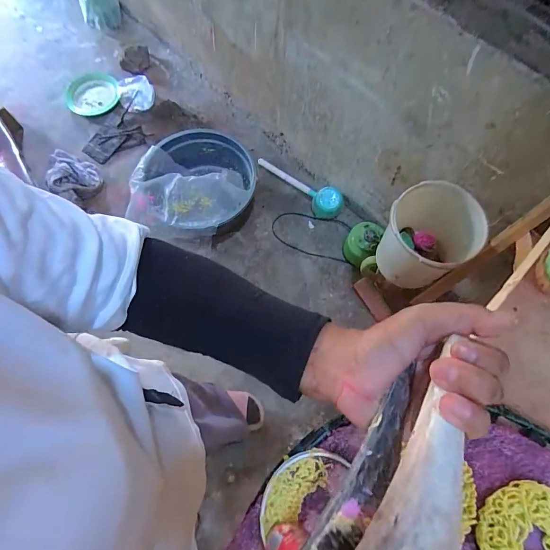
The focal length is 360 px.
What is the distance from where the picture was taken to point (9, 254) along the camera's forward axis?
0.649 ft

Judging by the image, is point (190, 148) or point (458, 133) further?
point (190, 148)

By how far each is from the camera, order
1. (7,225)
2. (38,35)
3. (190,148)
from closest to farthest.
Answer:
1. (7,225)
2. (190,148)
3. (38,35)

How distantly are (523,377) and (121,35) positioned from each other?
6.992 ft

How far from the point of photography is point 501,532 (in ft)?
0.88

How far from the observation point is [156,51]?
6.097ft

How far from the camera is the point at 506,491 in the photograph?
27.8 centimetres

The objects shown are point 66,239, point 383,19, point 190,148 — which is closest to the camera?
point 66,239

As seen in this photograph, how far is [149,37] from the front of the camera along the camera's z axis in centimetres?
185.2

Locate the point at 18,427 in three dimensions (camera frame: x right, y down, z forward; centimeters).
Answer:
(-13.5, 8.0, 18.9)

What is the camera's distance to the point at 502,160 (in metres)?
0.87

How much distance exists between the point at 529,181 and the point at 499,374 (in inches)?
33.73

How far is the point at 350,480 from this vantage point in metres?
0.21

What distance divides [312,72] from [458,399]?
1.20 m

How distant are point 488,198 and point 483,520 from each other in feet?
2.88

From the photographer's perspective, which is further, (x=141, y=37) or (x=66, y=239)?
(x=141, y=37)

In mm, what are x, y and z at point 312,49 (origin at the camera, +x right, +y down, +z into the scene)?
(110, -657, 1041)

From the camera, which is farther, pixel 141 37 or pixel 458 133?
pixel 141 37

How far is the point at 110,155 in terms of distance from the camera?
1.50 m

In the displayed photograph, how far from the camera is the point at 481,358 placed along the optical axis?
210 mm

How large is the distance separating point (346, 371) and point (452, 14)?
835 mm

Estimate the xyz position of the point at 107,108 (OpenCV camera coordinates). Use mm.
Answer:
(-751, -749, 1604)

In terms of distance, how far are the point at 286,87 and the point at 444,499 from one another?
55.16 inches
